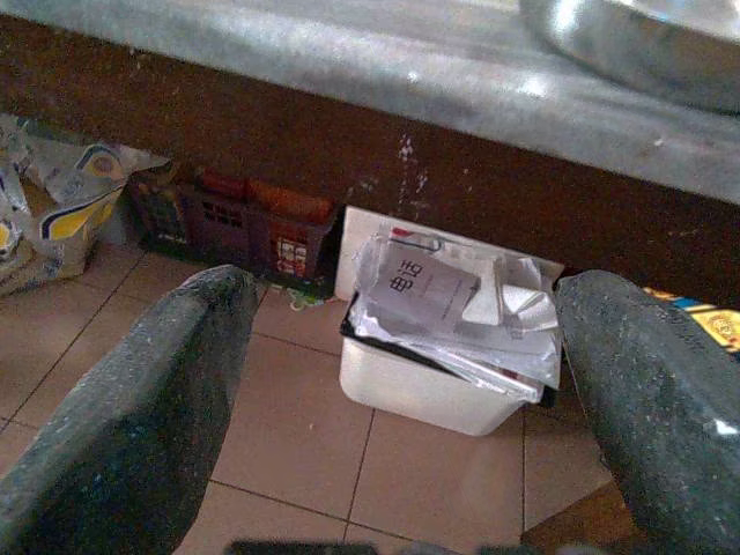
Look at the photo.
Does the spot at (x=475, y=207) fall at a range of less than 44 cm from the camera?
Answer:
yes
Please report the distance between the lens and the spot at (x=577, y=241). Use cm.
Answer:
20.9 cm
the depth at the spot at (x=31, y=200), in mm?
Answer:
807 mm
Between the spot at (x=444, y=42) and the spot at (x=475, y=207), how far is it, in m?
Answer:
0.069 m
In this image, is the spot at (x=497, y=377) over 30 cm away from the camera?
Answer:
yes
